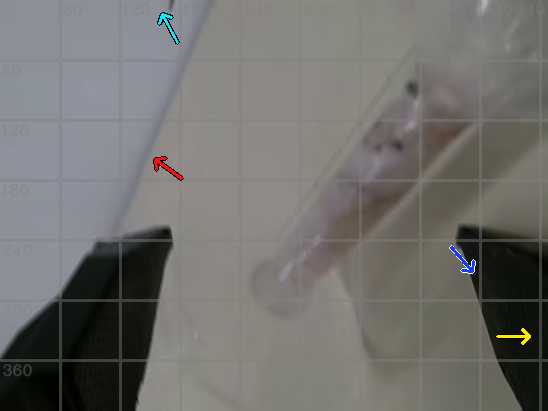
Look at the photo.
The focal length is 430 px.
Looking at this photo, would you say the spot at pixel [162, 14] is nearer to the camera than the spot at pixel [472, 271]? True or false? false
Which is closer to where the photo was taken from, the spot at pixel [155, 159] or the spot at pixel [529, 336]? the spot at pixel [529, 336]
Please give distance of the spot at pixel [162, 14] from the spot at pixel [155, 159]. 18 centimetres
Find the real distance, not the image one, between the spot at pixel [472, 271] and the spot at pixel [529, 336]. 2 centimetres
